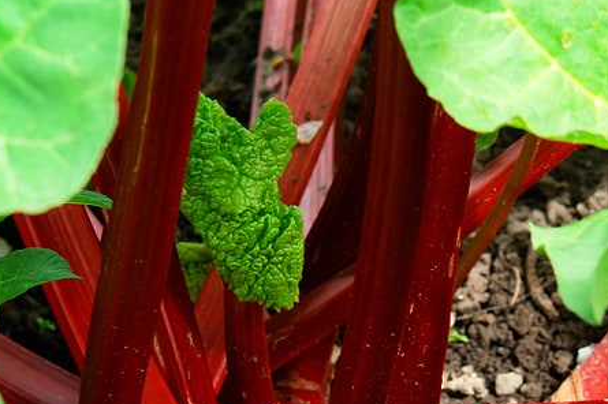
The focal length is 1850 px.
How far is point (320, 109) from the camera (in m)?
0.912
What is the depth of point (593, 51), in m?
0.579
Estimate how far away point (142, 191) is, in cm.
62.7
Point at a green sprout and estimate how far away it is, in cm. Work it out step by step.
Location: (246, 202)
Edge pixels: (205, 96), (268, 306)
Size in pixels = √((268 − 205)² + (306 − 96)²) = 219 px
Actual size ≈ 8.8 cm
Distance = focal length × actual size ÷ size in pixels = 1850 × 8.8 ÷ 219 = 74.3 cm
